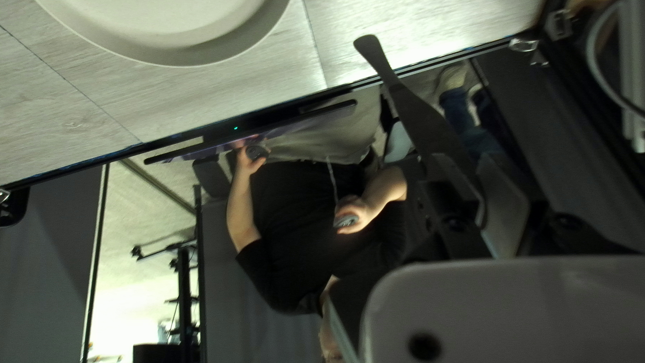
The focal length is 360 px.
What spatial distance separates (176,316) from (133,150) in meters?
2.785

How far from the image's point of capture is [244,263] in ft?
3.856

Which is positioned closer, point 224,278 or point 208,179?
point 208,179

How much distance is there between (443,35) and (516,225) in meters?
0.453

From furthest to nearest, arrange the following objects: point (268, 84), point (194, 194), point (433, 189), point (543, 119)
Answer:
point (194, 194) > point (543, 119) > point (268, 84) > point (433, 189)

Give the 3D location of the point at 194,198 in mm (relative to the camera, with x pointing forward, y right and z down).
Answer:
(2661, -910, 141)

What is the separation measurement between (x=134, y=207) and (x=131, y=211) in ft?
0.243

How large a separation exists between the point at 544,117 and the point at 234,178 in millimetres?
1063

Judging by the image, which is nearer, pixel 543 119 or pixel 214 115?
pixel 214 115

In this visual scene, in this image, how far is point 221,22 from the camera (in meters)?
0.418

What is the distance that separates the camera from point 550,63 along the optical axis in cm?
51.8

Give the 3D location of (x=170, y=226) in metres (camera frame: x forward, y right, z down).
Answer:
(2.936, -1.198, 0.385)

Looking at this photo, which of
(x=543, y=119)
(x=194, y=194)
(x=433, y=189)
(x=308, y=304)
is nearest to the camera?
(x=433, y=189)

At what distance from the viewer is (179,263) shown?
3181mm

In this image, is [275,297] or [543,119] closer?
[275,297]

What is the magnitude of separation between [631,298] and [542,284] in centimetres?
1.7

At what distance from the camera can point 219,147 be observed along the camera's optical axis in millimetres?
608

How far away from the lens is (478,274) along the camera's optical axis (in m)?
0.081

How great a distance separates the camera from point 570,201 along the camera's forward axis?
3.897 ft

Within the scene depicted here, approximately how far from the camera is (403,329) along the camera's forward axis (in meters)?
0.071

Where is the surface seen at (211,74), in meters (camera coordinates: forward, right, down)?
(0.487, -0.143, -0.141)

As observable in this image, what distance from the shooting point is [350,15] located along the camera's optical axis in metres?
0.447

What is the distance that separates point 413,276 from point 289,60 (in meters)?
0.452
